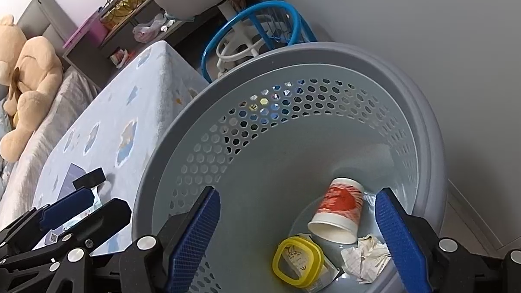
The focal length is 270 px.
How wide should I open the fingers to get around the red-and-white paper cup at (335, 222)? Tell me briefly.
My estimate is 58 mm.
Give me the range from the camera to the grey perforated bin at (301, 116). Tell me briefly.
About 307 mm.
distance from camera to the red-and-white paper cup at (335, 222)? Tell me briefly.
331 mm from the camera.
